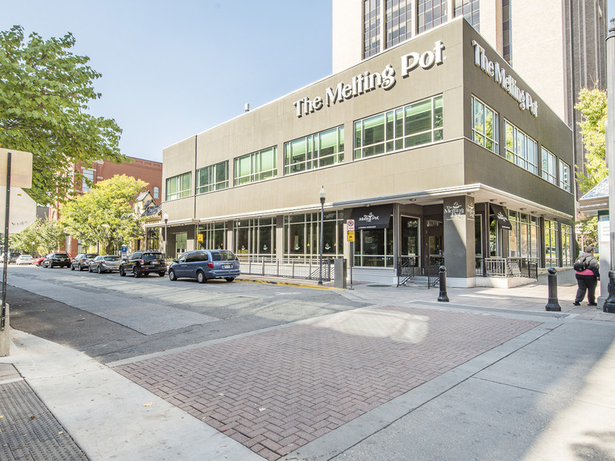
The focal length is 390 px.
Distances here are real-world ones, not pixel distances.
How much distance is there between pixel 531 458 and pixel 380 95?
19640 mm

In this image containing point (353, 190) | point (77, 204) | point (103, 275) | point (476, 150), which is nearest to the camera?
point (476, 150)

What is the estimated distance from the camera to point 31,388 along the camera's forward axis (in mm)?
4788

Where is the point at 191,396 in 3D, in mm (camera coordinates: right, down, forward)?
(-1346, 1931, 4502)

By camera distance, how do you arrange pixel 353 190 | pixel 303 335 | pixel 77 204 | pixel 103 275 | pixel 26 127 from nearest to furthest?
1. pixel 303 335
2. pixel 26 127
3. pixel 353 190
4. pixel 103 275
5. pixel 77 204

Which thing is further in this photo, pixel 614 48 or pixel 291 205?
pixel 291 205

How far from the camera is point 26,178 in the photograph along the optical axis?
6.67 metres

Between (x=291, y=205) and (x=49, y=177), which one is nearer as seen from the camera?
(x=49, y=177)

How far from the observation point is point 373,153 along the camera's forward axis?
20635 mm

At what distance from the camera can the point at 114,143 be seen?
11.0 metres

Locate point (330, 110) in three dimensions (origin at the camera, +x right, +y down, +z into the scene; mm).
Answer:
(1368, -7073, 22949)

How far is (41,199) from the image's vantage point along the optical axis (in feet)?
38.1

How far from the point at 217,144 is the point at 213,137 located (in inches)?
37.1

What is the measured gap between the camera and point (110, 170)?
6402cm

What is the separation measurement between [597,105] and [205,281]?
2548cm

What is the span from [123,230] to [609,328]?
40770 millimetres

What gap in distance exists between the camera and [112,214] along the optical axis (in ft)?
129

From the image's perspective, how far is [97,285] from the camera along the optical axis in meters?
18.3

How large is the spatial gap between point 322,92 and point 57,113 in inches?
666

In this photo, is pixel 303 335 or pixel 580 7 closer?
pixel 303 335

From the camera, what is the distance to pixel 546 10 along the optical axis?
142ft

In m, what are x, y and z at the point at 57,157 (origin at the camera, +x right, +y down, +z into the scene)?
(-6.78, -1.99, 10.47)

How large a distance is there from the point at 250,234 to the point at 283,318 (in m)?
19.7
